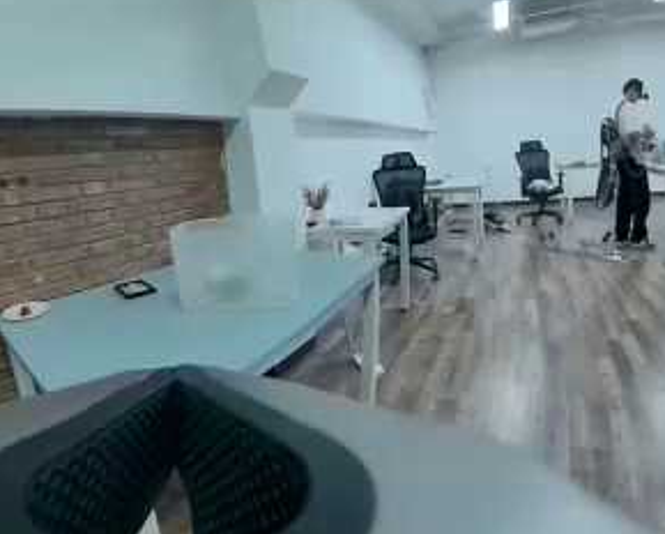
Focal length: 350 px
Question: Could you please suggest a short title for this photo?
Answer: Bright Office with Wooden Floor

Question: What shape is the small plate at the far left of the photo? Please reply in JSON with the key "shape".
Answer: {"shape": "round"}

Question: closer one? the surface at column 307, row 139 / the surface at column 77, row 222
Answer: surface at column 77, row 222

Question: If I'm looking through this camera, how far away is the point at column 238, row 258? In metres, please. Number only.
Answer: 0.900

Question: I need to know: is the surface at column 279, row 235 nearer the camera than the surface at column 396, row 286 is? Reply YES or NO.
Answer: YES

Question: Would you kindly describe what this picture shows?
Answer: A bright office with white walls and a brick section has a translucent box, a small black-framed item and a plate on a pale blue table in front, with black office chairs, more desks and a standing person farther back.

